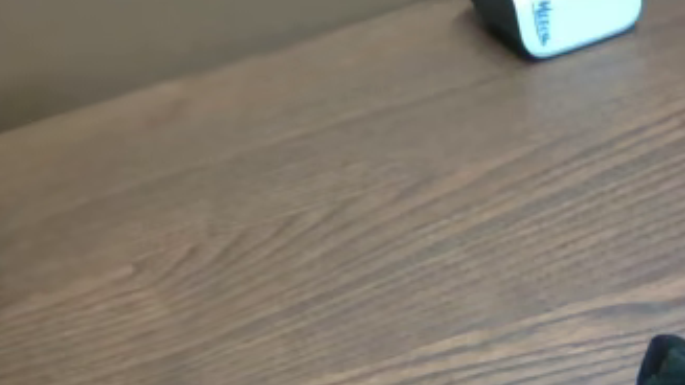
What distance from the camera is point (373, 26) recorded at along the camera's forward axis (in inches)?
23.61

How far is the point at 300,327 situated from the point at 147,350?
0.080 meters

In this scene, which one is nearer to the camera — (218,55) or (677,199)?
(677,199)

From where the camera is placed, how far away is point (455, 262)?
1.146ft

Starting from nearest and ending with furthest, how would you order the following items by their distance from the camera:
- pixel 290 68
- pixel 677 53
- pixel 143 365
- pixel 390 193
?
pixel 143 365
pixel 390 193
pixel 677 53
pixel 290 68

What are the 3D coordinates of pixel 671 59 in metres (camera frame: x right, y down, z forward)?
(0.209, -0.086, 0.453)

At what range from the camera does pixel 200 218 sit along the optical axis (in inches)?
16.77

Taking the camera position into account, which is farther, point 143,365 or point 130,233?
point 130,233

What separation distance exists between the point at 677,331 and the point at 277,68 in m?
0.380

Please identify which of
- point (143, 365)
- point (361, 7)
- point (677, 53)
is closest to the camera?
point (143, 365)

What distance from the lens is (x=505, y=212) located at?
0.370 metres

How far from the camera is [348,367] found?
0.312 metres

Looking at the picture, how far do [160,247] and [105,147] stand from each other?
0.530 ft

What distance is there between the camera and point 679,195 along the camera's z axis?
1.157ft

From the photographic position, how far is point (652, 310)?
302 millimetres

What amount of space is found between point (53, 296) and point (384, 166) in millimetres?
215

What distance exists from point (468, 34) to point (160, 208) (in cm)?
27.9

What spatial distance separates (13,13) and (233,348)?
1.351ft

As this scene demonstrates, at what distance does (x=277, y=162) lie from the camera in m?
0.458

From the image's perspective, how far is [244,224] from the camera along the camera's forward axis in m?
0.410

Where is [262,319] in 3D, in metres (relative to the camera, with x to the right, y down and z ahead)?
(-0.041, 0.063, 0.346)

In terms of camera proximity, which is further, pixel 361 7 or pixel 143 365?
pixel 361 7

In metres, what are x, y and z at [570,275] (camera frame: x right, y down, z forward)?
(0.102, 0.037, 0.327)
